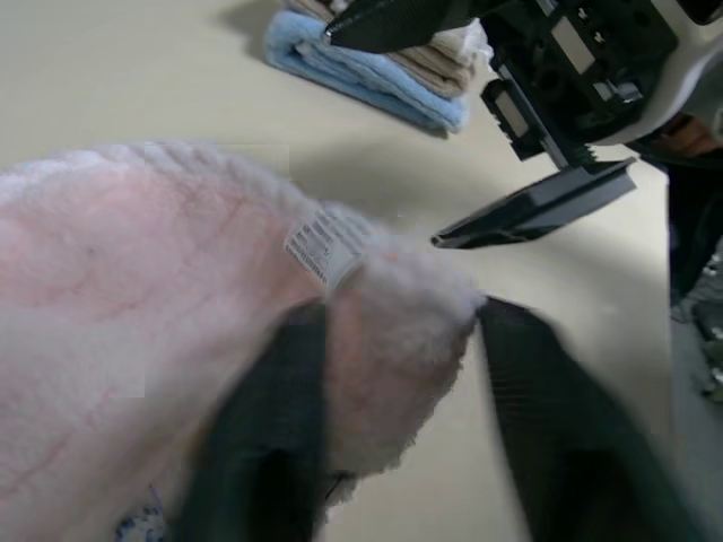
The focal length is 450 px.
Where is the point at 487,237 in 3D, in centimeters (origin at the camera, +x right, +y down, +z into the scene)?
(3.5, -1.0, 12.6)

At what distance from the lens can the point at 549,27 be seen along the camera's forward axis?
0.471 ft

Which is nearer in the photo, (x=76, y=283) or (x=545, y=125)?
(x=76, y=283)

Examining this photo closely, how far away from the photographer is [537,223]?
5.37 inches

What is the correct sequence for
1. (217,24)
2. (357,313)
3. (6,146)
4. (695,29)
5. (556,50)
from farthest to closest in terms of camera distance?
(217,24) > (6,146) > (556,50) > (695,29) > (357,313)

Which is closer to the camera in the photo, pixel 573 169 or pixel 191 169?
pixel 191 169

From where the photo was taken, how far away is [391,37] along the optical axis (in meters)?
0.147

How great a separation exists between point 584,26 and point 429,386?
120 millimetres

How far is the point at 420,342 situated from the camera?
91mm

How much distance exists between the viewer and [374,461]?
103 mm

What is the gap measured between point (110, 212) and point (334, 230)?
6.2 cm

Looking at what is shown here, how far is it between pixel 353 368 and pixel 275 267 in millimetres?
41

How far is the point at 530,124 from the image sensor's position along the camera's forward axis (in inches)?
6.43

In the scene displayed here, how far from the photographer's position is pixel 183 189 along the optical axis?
0.397 feet

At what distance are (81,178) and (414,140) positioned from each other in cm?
26.9

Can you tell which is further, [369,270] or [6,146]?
[6,146]

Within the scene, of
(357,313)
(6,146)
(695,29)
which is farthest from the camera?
(6,146)

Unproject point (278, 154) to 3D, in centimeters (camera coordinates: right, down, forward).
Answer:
(-5.0, -7.1, 26.7)

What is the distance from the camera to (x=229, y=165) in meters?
0.126

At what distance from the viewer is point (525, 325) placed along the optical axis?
82 millimetres

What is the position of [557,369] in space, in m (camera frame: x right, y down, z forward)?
(0.032, 0.016, 0.072)

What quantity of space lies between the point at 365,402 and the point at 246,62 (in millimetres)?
316
